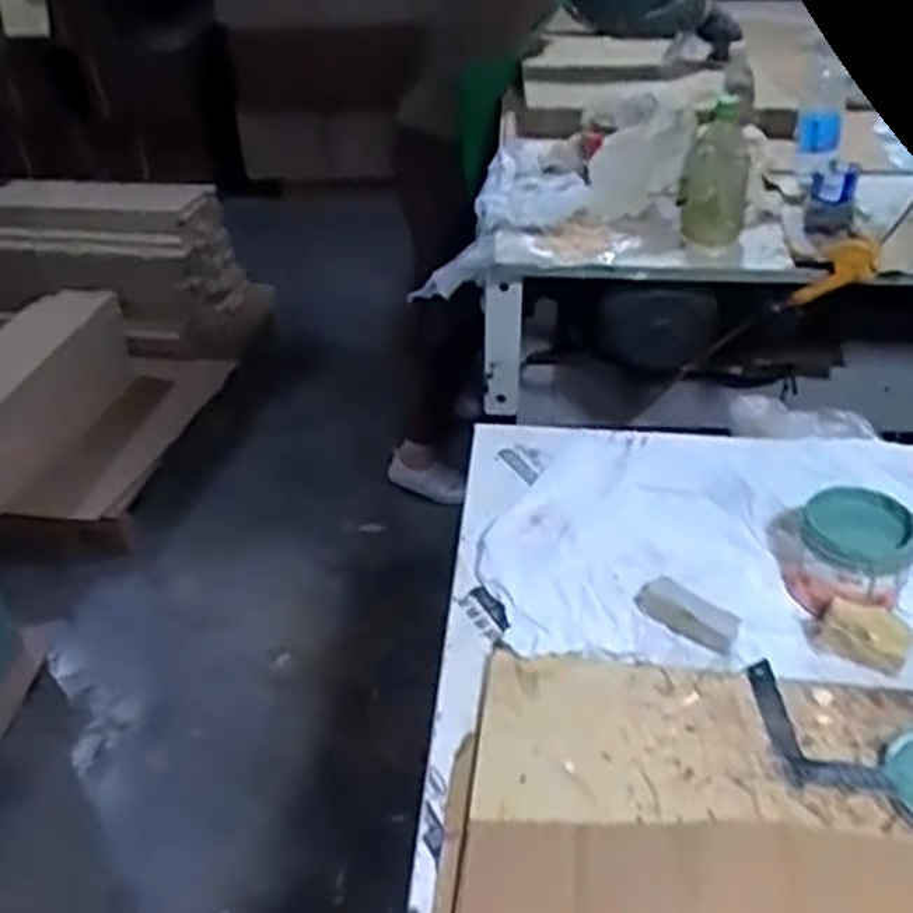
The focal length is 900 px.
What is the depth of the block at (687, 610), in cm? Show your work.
Opposite edges: (640, 588), (734, 641)
Physical size ≈ 8.1 cm
Size in the image = √((734 - 640)² + (641 - 588)²) = 108 px
Depth = focal length · physical size / size in the image = 900 · 8.1 / 108 = 67.5 cm
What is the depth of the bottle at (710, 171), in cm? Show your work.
Opposite edges: (723, 94), (707, 249)
Physical size ≈ 21.0 cm
Size in the image = √((723 - 707)² + (249 - 94)²) = 156 px
Depth = focal length · physical size / size in the image = 900 · 21.0 / 156 = 121.2 cm
